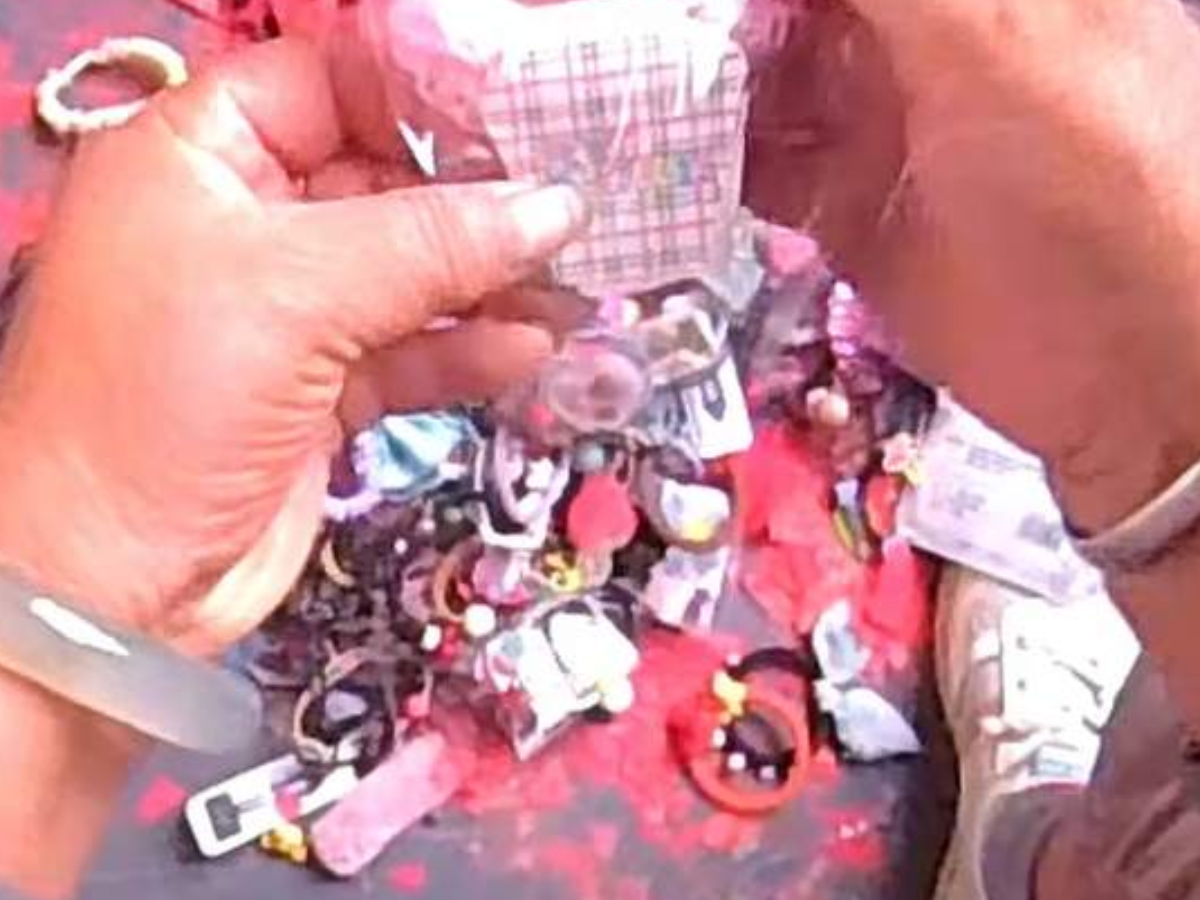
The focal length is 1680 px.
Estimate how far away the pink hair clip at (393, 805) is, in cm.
74.5
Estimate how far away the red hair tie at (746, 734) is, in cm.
75.2
